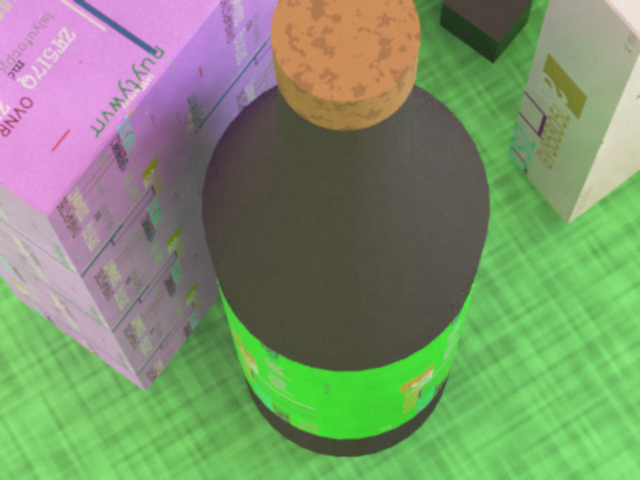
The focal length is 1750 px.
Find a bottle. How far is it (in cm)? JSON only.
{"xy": [346, 229], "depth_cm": 41.6}
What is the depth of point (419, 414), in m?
0.60
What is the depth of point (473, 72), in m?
0.67
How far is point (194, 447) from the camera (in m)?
0.63
